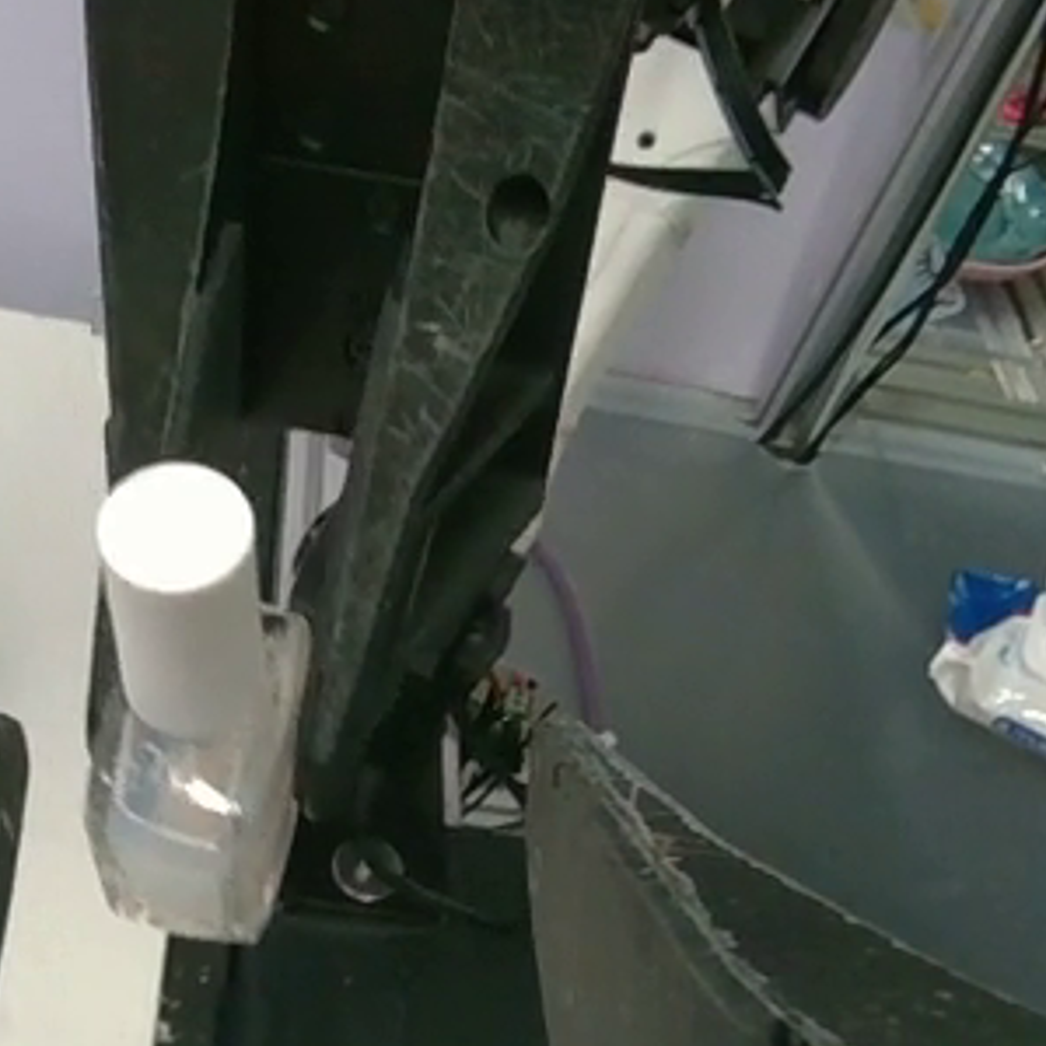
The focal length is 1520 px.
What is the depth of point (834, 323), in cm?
83.6
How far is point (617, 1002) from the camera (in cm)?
10.2
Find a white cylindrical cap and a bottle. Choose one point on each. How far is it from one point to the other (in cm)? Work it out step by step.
White cylindrical cap: at (176, 516), depth ~ 14.9 cm
Bottle: at (197, 729), depth ~ 16.7 cm
Difference across the image ~ 2.3 cm
Depth difference = 16.7 - 14.9 = 1.8 cm
Straight-line distance = sqrt(difference across the image**2 + depth difference**2) = sqrt(2.3**2 + 1.8**2) = 2.9 cm
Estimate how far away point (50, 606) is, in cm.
70.6
